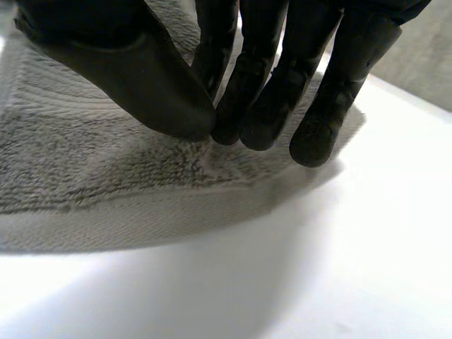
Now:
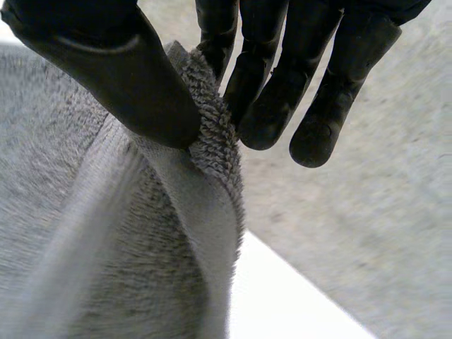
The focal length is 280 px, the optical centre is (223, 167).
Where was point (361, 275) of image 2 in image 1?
out of view
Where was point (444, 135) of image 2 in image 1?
out of view
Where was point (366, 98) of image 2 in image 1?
out of view
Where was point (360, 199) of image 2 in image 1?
out of view
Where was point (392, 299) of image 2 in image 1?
out of view
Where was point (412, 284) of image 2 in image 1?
out of view
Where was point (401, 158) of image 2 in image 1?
out of view
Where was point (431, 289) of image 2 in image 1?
out of view
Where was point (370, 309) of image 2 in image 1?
out of view
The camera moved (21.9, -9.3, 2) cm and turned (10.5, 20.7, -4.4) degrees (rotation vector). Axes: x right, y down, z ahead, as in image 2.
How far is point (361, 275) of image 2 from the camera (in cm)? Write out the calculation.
In image 1: out of view, so can't triangulate
Depth by eye ≈ 57.6 cm
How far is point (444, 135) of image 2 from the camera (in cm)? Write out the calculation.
In image 1: out of view, so can't triangulate
Depth by eye ≈ 50.8 cm
